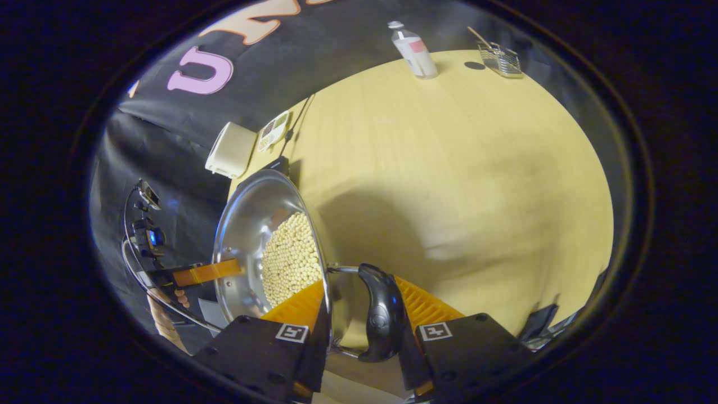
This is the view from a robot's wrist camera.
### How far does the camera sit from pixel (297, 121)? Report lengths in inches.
It's roughly 19.7in from the lens.

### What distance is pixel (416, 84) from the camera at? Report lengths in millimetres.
Around 312mm.

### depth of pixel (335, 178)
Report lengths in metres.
0.352m, roughly.

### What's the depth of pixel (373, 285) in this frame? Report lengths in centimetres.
Roughly 9.8cm.

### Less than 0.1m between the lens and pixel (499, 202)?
No.

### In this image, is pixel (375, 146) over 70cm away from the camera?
No.

